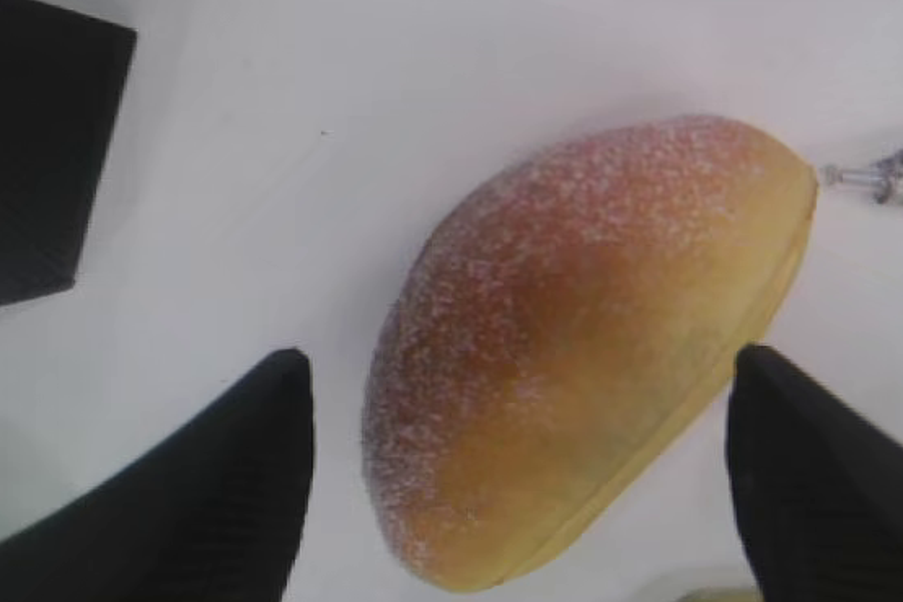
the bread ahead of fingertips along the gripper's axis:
0.026m
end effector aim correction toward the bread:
0.010m right / 0.001m up
